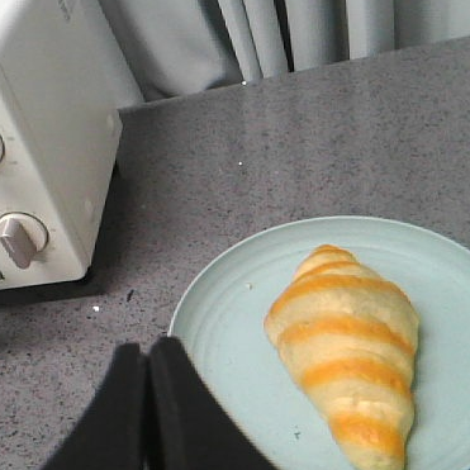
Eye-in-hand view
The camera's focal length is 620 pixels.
the bread near (x=350, y=352) estimated length (cm):
11.7
width (the bread near (x=350, y=352)) (cm):
8.0
